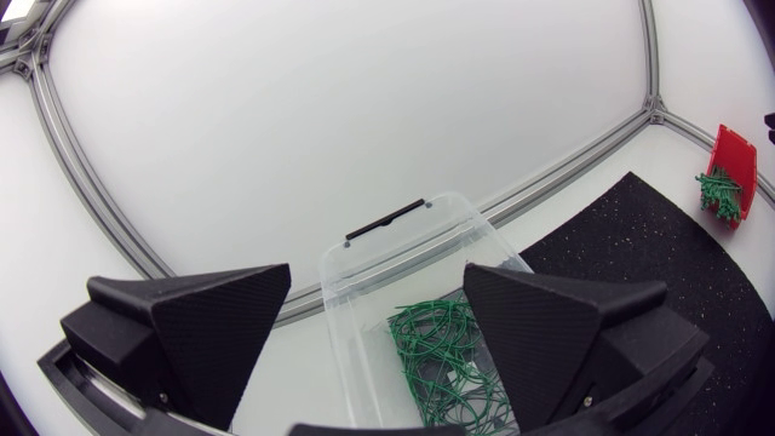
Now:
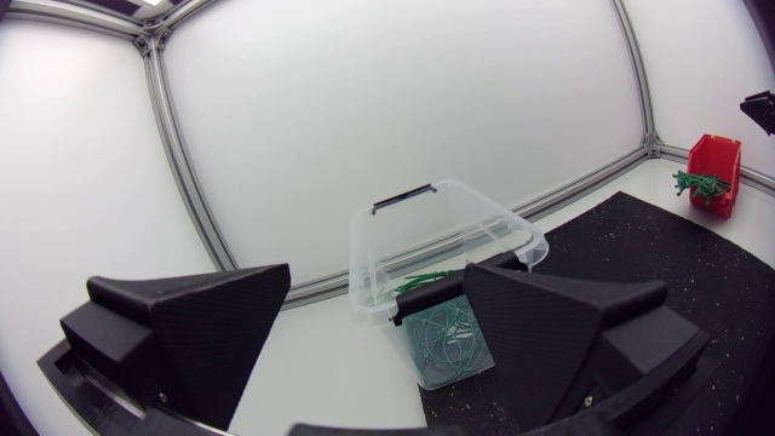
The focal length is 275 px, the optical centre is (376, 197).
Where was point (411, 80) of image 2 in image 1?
[382, 33]
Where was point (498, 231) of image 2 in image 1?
hidden
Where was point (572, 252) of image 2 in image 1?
[587, 263]
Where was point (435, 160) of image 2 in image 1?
[419, 143]
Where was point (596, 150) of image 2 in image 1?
[602, 115]
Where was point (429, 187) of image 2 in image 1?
[421, 202]
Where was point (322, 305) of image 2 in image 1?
[300, 328]
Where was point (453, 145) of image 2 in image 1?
[443, 121]
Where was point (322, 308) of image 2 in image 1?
[301, 331]
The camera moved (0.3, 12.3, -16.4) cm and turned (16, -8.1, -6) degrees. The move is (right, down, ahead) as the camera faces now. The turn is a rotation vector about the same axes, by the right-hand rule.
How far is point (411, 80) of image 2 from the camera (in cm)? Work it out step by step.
Match in image 1: (382, 33)
Lens distortion: too large to triangulate
Depth by eye ≈ 53.3 cm
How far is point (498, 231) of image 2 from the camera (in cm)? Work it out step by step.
Match in image 1: hidden, so can't triangulate
Depth by eye ≈ 29.8 cm
